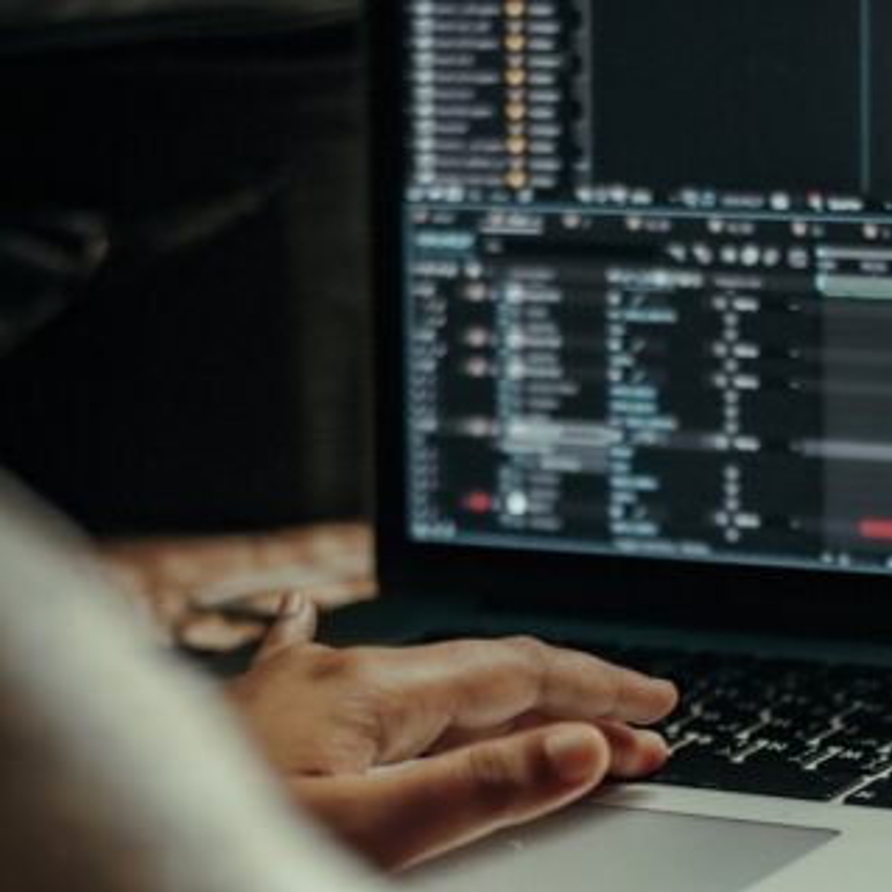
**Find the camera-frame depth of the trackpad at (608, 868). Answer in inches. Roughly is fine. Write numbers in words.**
thirty-seven inches

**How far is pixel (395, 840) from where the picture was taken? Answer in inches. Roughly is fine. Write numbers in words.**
thirty-six inches

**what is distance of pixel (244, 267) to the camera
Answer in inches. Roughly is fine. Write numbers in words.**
forty-nine inches

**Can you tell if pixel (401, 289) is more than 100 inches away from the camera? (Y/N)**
N

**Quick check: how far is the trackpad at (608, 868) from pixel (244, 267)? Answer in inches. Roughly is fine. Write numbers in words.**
fourteen inches

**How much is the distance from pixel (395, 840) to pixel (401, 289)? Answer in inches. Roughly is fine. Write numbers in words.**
eleven inches

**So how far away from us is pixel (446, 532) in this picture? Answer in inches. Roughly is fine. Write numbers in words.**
forty-seven inches

